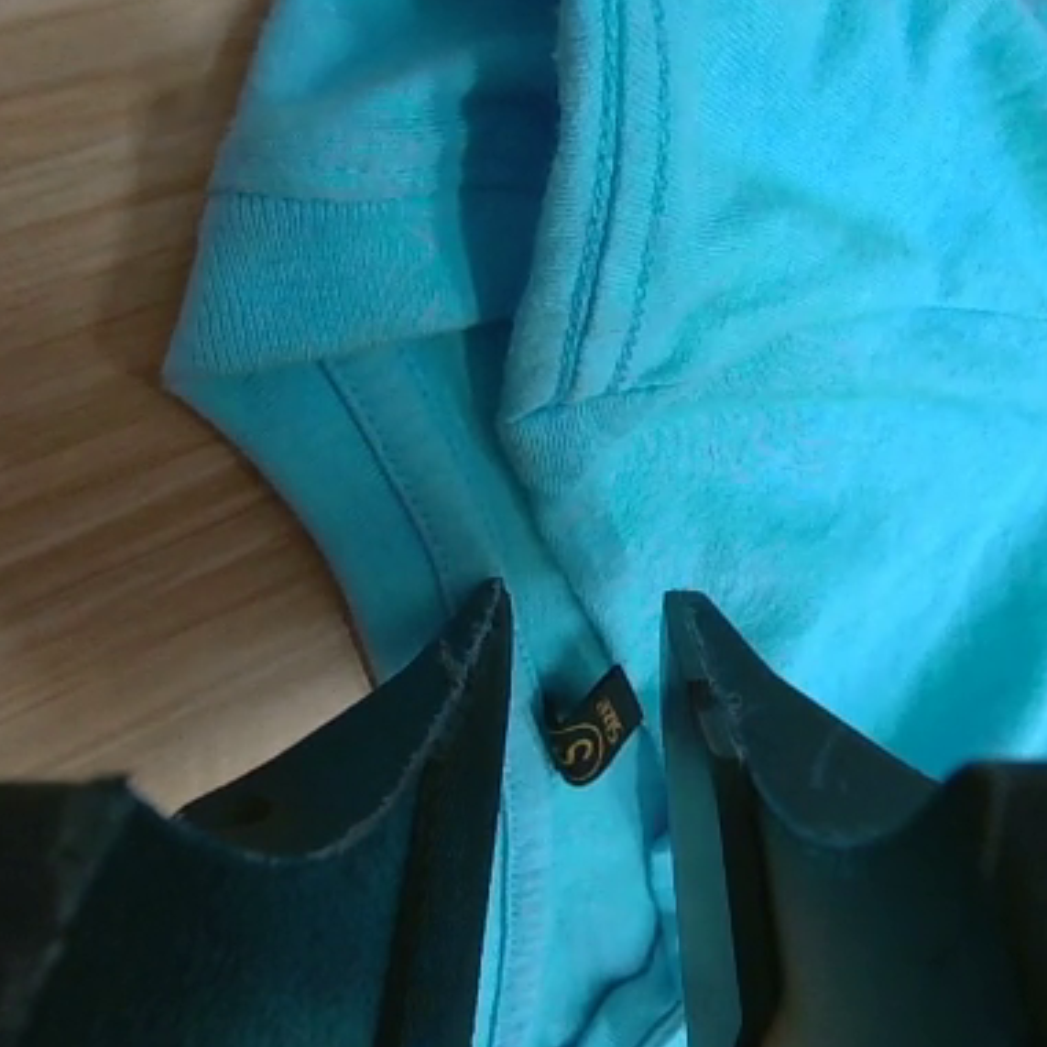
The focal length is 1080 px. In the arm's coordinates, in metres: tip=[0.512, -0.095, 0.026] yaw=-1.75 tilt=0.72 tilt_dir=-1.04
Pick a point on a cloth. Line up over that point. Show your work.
Cloth: pixel (680, 229)
Going straight down, the gripper lands at: (566, 582)
Gap right in the image ≈ 0.013 m
Gap up in the image ≈ 0.049 m
Image right, in the arm's axes = (cos(yaw), sin(yaw)) = (cos(-1.75), sin(-1.75)) = (-0.178, -0.984)
Image up, in the arm's axes = (-sin(yaw), cos(yaw)) = (0.984, -0.178)
Move = gap right * image right + gap up * image up = 0.013 * (-0.178, -0.984) + 0.049 * (0.984, -0.178) = (0.046, -0.022) m
Target = tip + move = (0.512, -0.095) + (0.046, -0.022) = (0.558, -0.117) m
Distance to move = sqrt(0.046^2 + (-0.022)^2) = 0.051 m
Lined up to begin with (within 0.02 m)? 0.051 >= 0.02, so no
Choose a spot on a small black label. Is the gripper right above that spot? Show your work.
Small black label: pixel (583, 737)
Going straight down, the gripper lands at: (566, 582)
Gap right in the image ≈ 0.002 m
Gap up in the image ≈ -0.028 m
Image right, in the arm's axes = (cos(yaw), sin(yaw)) = (cos(-1.75), sin(-1.75)) = (-0.178, -0.984)
Image up, in the arm's axes = (-sin(yaw), cos(yaw)) = (0.984, -0.178)
Move = gap right * image right + gap up * image up = 0.002 * (-0.178, -0.984) + (-0.028) * (0.984, -0.178) = (-0.028, 0.003) m
Target = tip + move = (0.512, -0.095) + (-0.028, 0.003) = (0.484, -0.092) m
Distance to move = sqrt((-0.028)^2 + 0.003^2) = 0.028 m
Lined up (within 0.02 m)? 0.028 >= 0.02, so no
